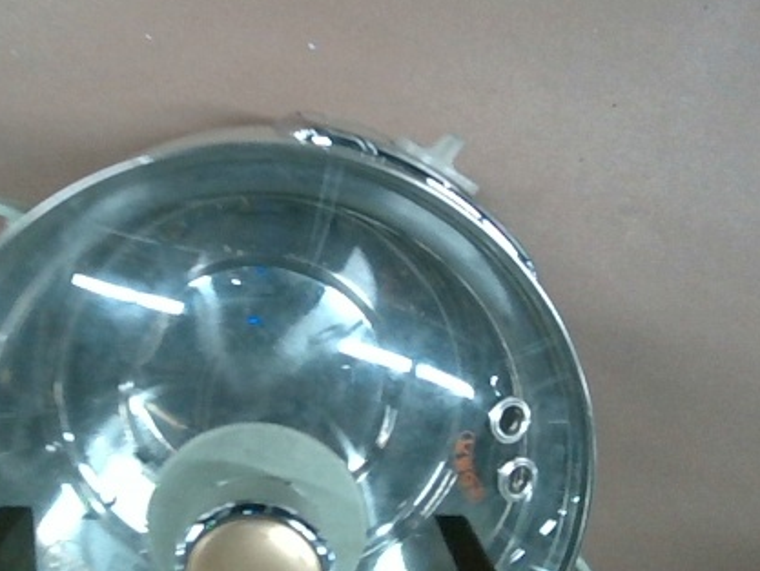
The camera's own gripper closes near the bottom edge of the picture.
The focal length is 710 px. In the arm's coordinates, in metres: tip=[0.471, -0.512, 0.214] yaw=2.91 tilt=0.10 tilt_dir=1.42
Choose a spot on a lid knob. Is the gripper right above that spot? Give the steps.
Lid knob: at (256, 568)
Spot straight below the gripper: (240, 477)
Error right in the image ≈ 0.004 m
Error up in the image ≈ -0.020 m
Image right, in the arm's axes = (cos(yaw), sin(yaw)) = (cos(2.91), sin(2.91)) = (-0.973, 0.230)
Image up, in the arm's axes = (-sin(yaw), cos(yaw)) = (-0.230, -0.973)
Move = error right × image right + error up × image up = 0.004 × (-0.973, 0.230) + (-0.020) × (-0.230, -0.973) = (0.001, 0.020) m
New position = tip + move = (0.471, -0.512) + (0.001, 0.020) = (0.472, -0.492) m
Length of the move = √(0.001² + 0.020²) = 0.02002 m
Lined up (within 0.02 m)? 0.02002 ≥ 0.02, so no
